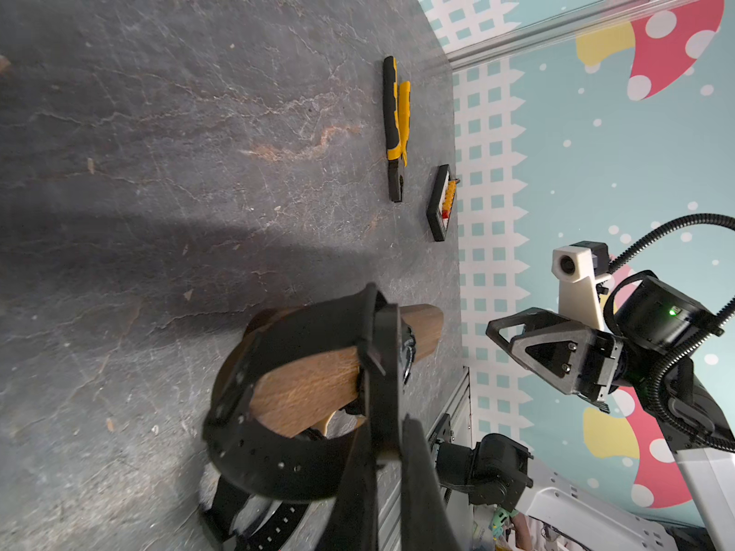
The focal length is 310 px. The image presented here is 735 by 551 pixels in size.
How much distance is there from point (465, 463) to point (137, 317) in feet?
1.638

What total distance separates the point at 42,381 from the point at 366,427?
0.460 ft

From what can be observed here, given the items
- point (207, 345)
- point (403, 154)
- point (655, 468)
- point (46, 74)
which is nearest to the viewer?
point (46, 74)

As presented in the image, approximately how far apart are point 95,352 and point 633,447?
89.7cm

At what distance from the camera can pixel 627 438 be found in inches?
24.88

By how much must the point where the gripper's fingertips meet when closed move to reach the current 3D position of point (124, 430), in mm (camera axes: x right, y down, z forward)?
(-124, 22, 63)

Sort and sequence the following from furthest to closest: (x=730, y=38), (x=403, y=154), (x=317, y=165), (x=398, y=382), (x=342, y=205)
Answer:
(x=730, y=38), (x=403, y=154), (x=342, y=205), (x=317, y=165), (x=398, y=382)

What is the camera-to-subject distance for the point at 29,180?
13.2 cm

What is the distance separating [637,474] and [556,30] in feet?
2.992

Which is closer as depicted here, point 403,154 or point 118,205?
point 118,205

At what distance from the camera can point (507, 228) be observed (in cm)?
72.9

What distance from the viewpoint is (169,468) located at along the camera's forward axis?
17.7 cm

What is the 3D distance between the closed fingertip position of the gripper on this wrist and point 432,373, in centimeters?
48.8

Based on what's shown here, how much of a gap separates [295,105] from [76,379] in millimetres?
223

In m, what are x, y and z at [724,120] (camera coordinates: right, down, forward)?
(0.667, -0.272, 0.524)

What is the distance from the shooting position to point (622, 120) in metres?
0.601

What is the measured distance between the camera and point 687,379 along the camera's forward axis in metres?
0.315

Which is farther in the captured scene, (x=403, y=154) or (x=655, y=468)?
(x=655, y=468)

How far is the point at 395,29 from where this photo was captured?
43.6 cm

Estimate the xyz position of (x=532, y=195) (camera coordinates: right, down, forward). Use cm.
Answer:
(39.0, -17.7, 69.6)

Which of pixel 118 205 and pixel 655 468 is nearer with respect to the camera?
pixel 118 205

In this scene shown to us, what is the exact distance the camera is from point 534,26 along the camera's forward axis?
643mm

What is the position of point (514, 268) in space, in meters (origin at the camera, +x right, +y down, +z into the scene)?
(0.360, -0.016, 0.728)

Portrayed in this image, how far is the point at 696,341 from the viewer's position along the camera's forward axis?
0.952ft

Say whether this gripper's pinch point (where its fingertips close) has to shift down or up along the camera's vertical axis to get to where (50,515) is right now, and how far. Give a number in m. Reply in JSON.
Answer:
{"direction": "down", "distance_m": 0.044}

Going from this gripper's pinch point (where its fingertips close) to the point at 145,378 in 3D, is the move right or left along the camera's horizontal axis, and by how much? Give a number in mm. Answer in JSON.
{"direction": "left", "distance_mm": 120}

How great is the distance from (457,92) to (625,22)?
0.353 metres
